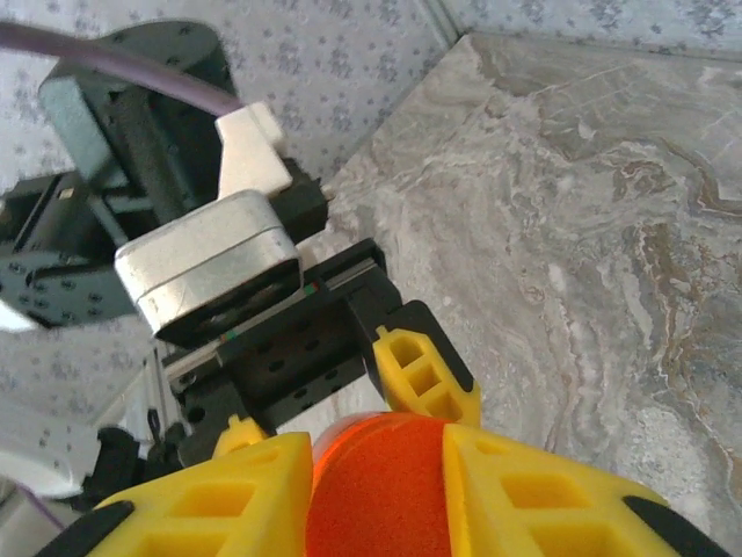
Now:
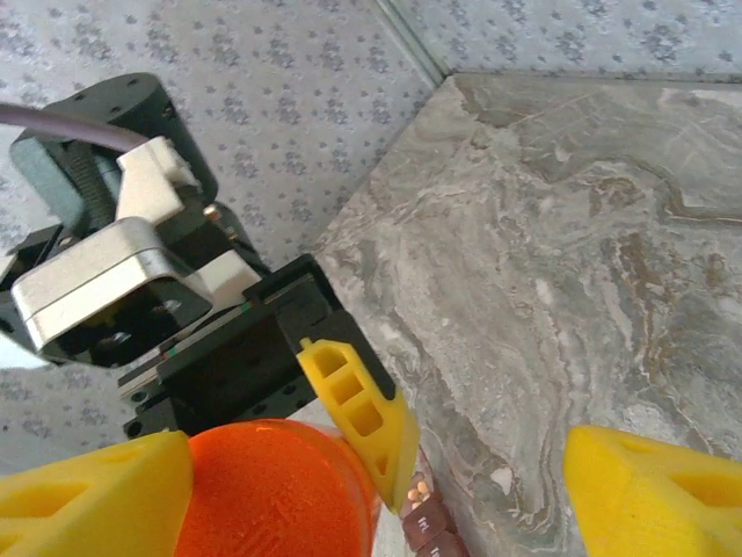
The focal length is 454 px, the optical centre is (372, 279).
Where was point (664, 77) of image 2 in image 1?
[706, 54]
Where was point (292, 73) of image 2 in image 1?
[296, 16]
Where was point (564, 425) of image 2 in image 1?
[571, 421]
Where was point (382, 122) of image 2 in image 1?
[388, 79]
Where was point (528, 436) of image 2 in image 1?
[531, 430]
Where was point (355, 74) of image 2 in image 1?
[364, 24]
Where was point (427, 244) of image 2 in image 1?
[431, 216]
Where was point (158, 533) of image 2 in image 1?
on the gripper
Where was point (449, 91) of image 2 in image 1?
[464, 51]
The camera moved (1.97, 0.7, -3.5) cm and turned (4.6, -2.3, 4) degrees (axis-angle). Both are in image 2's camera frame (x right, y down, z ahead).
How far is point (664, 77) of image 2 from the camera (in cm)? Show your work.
Match in image 1: (706, 54)
Lens distortion: small
Without the rotation = (706, 54) rotated by (-4.6, 2.3, -4) degrees = (706, 69)
Disparity in x = 706 − 664 = 42 px
Pixels from centre = 706 − 372 = 334 px
Depth = (focal length × move right − pixels from centre × move ahead) ÷ disparity = (454 × 1.97 − 334 × (-3.5)) ÷ 42 = (894.38 − (-1169)) ÷ 42 = 2063.38 ÷ 42 = 49.1 cm
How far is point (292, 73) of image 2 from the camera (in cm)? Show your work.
Match in image 1: (296, 16)
Lens distortion: small
Without the rotation = (296, 16) rotated by (-4.6, 2.3, -4) degrees = (301, 69)
Disparity in x = 301 − 292 = 9 px, too small to triangulate
Estimated depth ≈ 73.8 cm
